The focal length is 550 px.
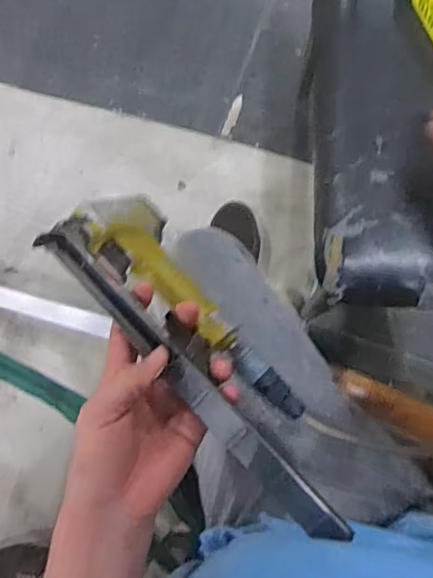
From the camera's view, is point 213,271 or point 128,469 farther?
point 213,271

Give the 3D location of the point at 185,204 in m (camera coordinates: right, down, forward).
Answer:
(-0.064, -0.174, 1.140)

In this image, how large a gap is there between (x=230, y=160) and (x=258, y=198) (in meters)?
0.10

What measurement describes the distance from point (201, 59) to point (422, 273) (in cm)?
78.2

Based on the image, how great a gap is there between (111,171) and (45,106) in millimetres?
205

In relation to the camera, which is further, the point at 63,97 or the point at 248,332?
the point at 63,97

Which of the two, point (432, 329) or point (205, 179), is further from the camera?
point (205, 179)

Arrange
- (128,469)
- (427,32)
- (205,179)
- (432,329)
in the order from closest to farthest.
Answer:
(128,469)
(427,32)
(432,329)
(205,179)

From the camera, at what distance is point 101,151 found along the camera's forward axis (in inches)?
45.97

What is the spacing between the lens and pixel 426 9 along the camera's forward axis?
619mm

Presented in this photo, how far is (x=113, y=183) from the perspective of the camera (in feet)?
3.79

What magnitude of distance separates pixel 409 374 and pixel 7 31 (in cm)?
113.8

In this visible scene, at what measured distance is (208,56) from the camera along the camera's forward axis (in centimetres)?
117.6

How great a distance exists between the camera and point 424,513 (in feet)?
1.70

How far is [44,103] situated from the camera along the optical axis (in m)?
1.19

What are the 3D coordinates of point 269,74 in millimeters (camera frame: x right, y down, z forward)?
(111, -450, 1147)

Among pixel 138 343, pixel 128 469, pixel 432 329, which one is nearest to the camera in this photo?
pixel 128 469

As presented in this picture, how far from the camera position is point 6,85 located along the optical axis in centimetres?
120.3

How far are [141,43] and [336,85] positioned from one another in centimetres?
64.4

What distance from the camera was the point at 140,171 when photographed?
1.15 metres

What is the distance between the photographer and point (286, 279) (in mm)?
1080

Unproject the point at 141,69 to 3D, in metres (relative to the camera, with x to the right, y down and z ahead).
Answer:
(-0.161, -0.472, 1.185)

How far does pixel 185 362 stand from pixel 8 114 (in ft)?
3.27
